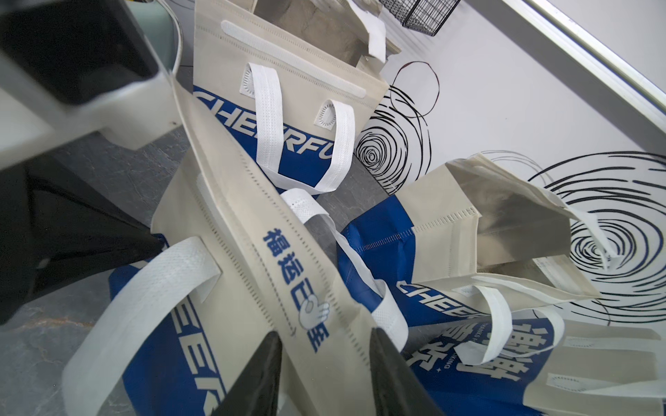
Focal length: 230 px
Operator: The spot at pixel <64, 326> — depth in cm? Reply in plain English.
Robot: The spot at pixel <64, 326> has a depth from the camera of 23.8 cm.
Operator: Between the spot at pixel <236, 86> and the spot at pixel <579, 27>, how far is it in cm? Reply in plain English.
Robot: The distance separating the spot at pixel <579, 27> and the spot at pixel <236, 86> is roughly 51.6 cm.
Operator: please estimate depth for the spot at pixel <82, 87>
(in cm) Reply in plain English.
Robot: Relative to the camera, the spot at pixel <82, 87> sits at a depth of 6.9 cm.
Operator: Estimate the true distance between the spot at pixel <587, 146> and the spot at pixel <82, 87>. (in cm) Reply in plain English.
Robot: The vector from the spot at pixel <587, 146> to the spot at pixel <82, 87> has a length of 64.6 cm.
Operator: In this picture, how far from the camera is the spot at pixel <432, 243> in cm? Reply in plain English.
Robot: The distance between the camera and the spot at pixel <432, 243> comes out to 26.6 cm.
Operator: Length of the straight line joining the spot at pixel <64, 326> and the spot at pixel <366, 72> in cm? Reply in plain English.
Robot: The direct distance between the spot at pixel <64, 326> and the spot at pixel <366, 72> works out to 40.1 cm.
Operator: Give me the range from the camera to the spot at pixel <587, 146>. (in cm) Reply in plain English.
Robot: The distance between the lens and the spot at pixel <587, 146> is 41.6 cm.
